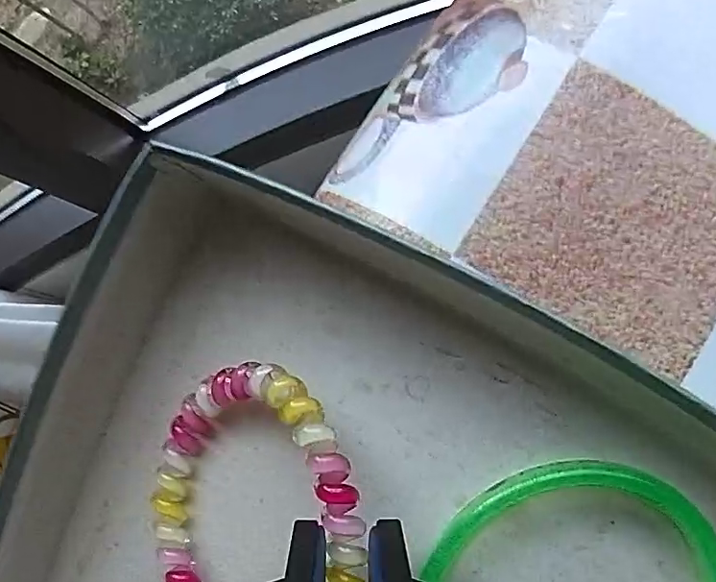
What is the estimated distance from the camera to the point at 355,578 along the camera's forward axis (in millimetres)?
121

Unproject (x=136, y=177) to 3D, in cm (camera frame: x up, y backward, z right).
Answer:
(2.8, -13.0, -5.1)

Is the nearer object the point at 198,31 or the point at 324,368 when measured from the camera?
the point at 324,368

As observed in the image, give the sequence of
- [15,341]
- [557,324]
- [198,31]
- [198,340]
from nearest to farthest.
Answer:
1. [557,324]
2. [198,340]
3. [15,341]
4. [198,31]

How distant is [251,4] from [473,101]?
153.6cm

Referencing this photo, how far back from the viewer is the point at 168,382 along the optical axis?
6.12 inches

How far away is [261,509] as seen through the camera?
14.2 centimetres

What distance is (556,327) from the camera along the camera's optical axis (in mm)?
105

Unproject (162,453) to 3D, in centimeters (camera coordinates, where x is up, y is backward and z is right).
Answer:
(-4.3, -14.9, -5.3)

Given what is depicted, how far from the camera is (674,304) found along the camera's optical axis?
0.423 ft

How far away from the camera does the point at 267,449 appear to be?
0.144m

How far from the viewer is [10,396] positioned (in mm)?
594

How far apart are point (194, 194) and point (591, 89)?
10.6cm

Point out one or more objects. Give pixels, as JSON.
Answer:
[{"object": "translucent green bangle", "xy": [608, 564]}]

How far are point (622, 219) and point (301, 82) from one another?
0.531 metres

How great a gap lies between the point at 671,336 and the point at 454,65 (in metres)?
0.093

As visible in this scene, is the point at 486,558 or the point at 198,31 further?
the point at 198,31

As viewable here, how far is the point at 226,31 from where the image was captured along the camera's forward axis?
4.844 ft
